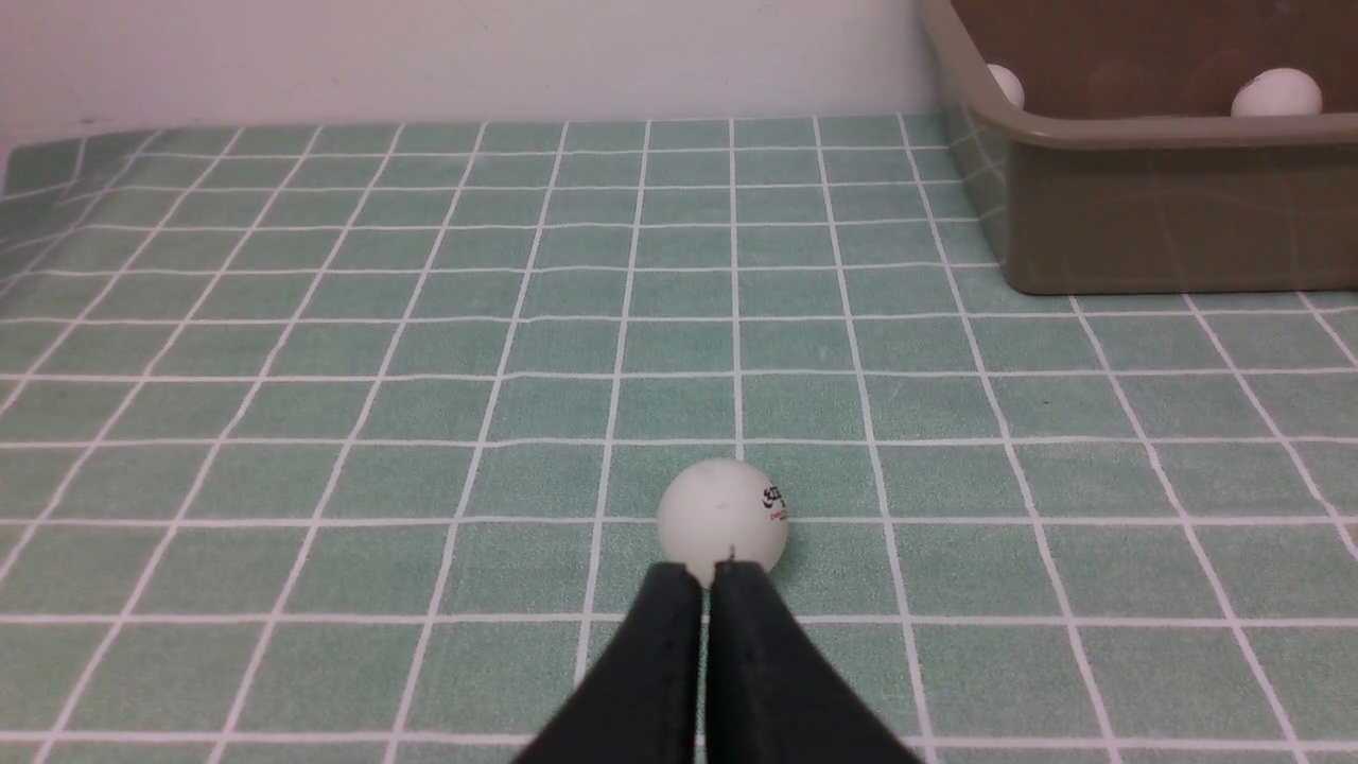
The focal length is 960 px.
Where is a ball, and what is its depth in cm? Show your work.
Pixel: (724, 505)
Opposite edges: (659, 536), (785, 502)
Size in pixels = sqrt((785 - 659)^2 + (536 - 502)^2) = 131 px
True size: about 3.8 cm
Depth = focal length * true size / size in pixels = 960 * 3.8 / 131 = 27.8 cm
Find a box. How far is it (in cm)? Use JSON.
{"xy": [1148, 194], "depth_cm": 34.6}
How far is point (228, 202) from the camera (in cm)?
47.7
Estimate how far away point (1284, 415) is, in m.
0.334
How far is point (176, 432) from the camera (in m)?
0.345
